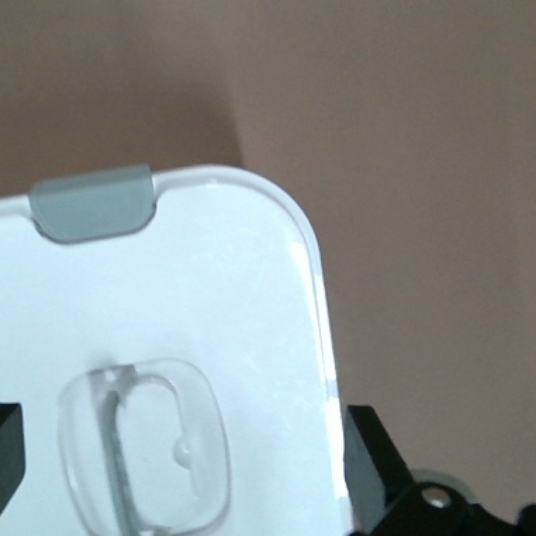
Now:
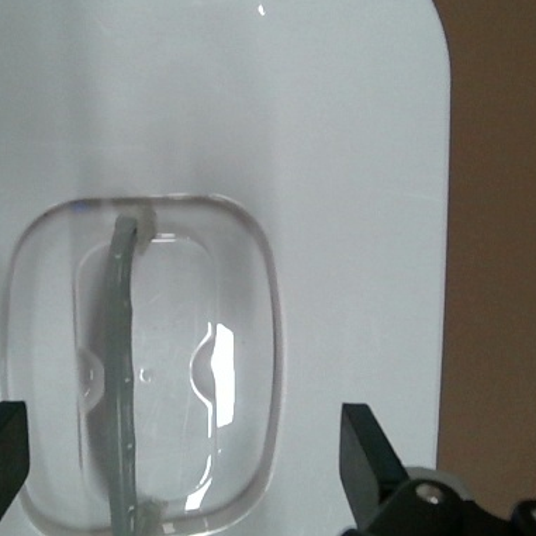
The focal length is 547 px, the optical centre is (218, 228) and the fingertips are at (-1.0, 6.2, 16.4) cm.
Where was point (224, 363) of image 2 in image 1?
[192, 447]
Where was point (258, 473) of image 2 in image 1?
[226, 503]
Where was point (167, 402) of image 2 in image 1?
[160, 474]
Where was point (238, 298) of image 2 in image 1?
[195, 409]
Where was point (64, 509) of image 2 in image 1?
[110, 533]
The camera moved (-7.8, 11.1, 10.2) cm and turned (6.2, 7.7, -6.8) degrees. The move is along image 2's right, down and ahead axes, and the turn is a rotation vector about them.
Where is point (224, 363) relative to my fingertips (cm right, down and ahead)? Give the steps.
Match in image 1: (192, 447)
Lens distortion: small
Corrected for the turn = (192, 447) rotated by (-6.2, -7.7, 6.8) degrees = (83, 515)
Parallax in y = 515 - 363 = 152 px
Pixels from centre = 515 - 228 = 287 px
Depth = (focal length * move down - pixels from centre * move ahead) / parallax = (547 * 11.1 - 287 * 10.2) / 152 = (6071.7 - 2927.4) / 152 = 3144.3 / 152 = 20.7 cm
Right of the camera = (x - centre x) * depth / focal length = (224 - 218) * 20.7 / 547 = 0.2 cm
Down from the camera = (y - centre y) * depth / focal length = (363 - 228) * 20.7 / 547 = 5.1 cm
From the fingertips = (right, down, depth) - fingertips = (0.2, 5.1, 20.7) - (-1.0, 6.2, 16.4) = (1.2, -1.1, 4.3) cm
If I closed now, would that point be between the fingertips? no
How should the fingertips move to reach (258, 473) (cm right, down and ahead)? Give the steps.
Match in image 1: (226, 503)
Lens distortion: small
Corrected for the turn = (226, 503) rotated by (-6.2, -7.7, 6.8) degrees = (111, 580)
Parallax in x = 111 - 258 = -147 px
Pixels from centre = 111 - 218 = -107 px
Depth = (focal length * move right - pixels from centre * move ahead) / parallax = (547 * (-7.8) - (-107) * 10.2) / (-147) = (-4266.6 - (-1091.4)) / (-147) = -3175.2 / (-147) = 21.6 cm
Right of the camera = (x - centre x) * depth / focal length = (258 - 218) * 21.6 / 547 = 1.6 cm
Down from the camera = (y - centre y) * depth / focal length = (473 - 228) * 21.6 / 547 = 9.7 cm
From the fingertips = (right, down, depth) - fingertips = (1.6, 9.7, 21.6) - (-1.0, 6.2, 16.4) = (2.6, 3.5, 5.2) cm
If I closed now, would that point be between the fingertips? no
